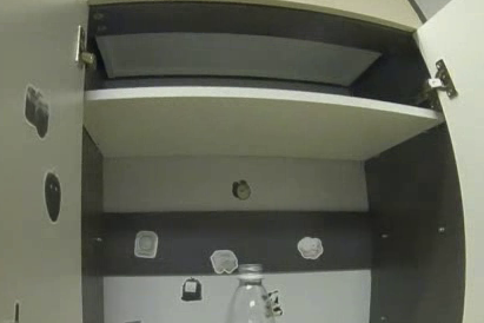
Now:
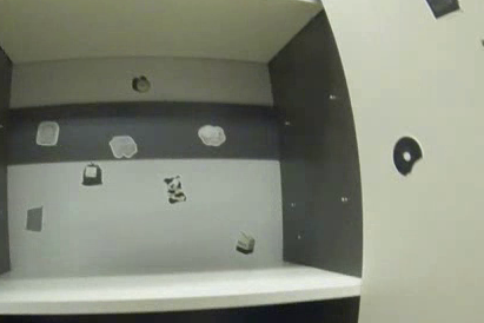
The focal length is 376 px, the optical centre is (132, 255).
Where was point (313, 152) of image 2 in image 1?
[411, 274]
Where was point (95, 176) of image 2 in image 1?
[195, 291]
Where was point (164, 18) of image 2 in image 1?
[278, 126]
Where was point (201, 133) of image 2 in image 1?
[300, 246]
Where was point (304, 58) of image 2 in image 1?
[414, 172]
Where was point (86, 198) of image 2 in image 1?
[185, 313]
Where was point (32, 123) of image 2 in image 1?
[129, 232]
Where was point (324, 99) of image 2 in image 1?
[429, 225]
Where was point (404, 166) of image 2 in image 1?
out of view
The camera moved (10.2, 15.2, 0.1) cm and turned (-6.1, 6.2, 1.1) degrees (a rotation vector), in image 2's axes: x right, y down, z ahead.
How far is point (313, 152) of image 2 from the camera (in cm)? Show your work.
Same point in image 1: (411, 274)
Lens distortion: too large to triangulate
Depth by eye ≈ 51.2 cm
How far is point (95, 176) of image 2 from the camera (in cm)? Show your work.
Same point in image 1: (195, 291)
Lens distortion: too large to triangulate
Depth by eye ≈ 62.5 cm
